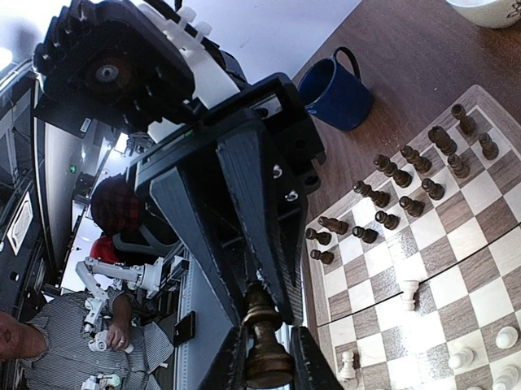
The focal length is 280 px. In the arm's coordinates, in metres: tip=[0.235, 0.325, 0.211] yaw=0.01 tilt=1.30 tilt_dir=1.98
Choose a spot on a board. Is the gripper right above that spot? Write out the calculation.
Board: at (458, 248)
Going straight down, the gripper lands at: (269, 340)
Error right in the picture ≈ 0.035 m
Error up in the picture ≈ 0.068 m
Picture right, in the arm's axes = (cos(yaw), sin(yaw)) = (cos(0.01), sin(0.01)) = (1.000, 0.010)
Picture up, in the arm's axes = (-sin(yaw), cos(yaw)) = (-0.010, 1.000)
Move = error right · picture right + error up · picture up = 0.035 · (1.000, 0.010) + 0.068 · (-0.010, 1.000) = (0.034, 0.068) m
New position = tip + move = (0.235, 0.325) + (0.034, 0.068) = (0.269, 0.393) m
Length of the move = √(0.034² + 0.068²) = 0.076 m
Lined up (within 0.02 m)? 0.076 ≥ 0.02, so no
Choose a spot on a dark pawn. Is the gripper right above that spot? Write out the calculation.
Dark pawn: at (433, 188)
Going straight down, the gripper lands at: (269, 340)
Error right in the picture ≈ 0.038 m
Error up in the picture ≈ 0.121 m
Picture right, in the arm's axes = (cos(yaw), sin(yaw)) = (cos(0.01), sin(0.01)) = (1.000, 0.010)
Picture up, in the arm's axes = (-sin(yaw), cos(yaw)) = (-0.010, 1.000)
Move = error right · picture right + error up · picture up = 0.038 · (1.000, 0.010) + 0.121 · (-0.010, 1.000) = (0.037, 0.121) m
New position = tip + move = (0.235, 0.325) + (0.037, 0.121) = (0.272, 0.446) m
Length of the move = √(0.037² + 0.121²) = 0.127 m
Lined up (within 0.02 m)? 0.127 ≥ 0.02, so no
